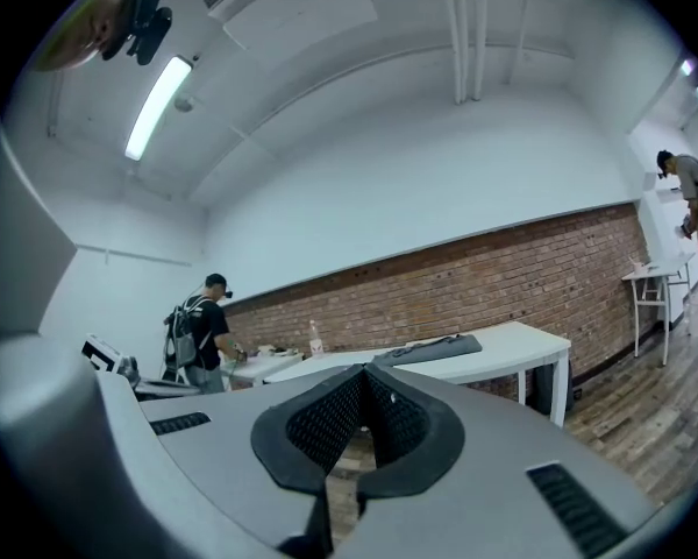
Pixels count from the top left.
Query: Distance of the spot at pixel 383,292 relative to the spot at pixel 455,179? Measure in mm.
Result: 1051 mm
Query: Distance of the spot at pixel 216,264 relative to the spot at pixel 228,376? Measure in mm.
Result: 1691 mm
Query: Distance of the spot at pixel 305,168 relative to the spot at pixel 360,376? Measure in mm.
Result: 2071 mm
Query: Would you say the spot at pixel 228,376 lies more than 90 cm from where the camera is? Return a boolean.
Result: true
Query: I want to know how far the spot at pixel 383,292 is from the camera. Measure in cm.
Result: 137.8 cm
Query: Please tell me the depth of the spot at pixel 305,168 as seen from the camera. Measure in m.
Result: 1.682 m
